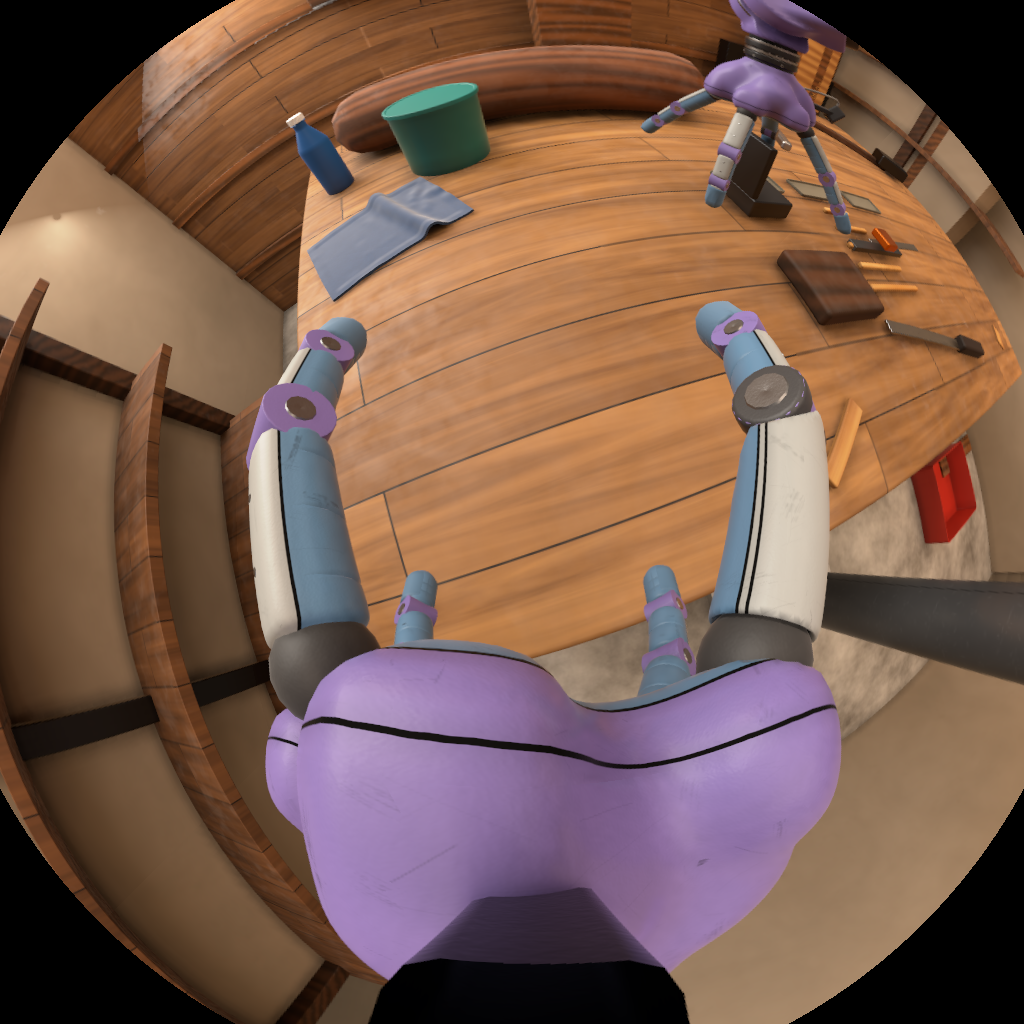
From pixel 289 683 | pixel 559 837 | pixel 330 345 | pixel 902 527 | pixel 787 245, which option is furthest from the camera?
pixel 902 527

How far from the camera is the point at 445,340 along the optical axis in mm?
365

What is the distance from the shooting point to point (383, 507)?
355 mm

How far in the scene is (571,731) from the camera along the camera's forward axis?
3.0cm

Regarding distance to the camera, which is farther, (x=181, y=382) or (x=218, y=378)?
(x=218, y=378)

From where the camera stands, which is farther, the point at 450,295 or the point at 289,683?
the point at 450,295

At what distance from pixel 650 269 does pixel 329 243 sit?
0.520 meters

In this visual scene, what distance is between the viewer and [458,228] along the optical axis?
1.266 ft

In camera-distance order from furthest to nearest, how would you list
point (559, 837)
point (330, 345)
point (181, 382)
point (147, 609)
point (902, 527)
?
point (902, 527)
point (181, 382)
point (147, 609)
point (330, 345)
point (559, 837)

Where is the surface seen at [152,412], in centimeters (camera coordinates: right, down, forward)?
(-76.0, -21.0, 43.9)

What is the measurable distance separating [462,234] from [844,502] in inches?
23.78

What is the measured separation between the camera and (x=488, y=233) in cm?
37.7

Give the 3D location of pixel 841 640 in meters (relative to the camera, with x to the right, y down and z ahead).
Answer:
(1.271, 0.496, 0.861)

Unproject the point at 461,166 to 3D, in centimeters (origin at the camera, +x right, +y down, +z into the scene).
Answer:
(-8.9, -60.8, 39.9)

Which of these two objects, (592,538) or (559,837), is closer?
(559,837)

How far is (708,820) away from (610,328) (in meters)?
0.402

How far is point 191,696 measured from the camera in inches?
14.85

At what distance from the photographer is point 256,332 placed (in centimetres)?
113.7

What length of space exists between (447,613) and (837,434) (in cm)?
49.1

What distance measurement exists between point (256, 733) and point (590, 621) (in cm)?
98.4

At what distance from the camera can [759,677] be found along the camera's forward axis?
37mm

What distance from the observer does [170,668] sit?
0.361 metres

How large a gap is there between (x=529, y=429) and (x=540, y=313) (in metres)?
0.144
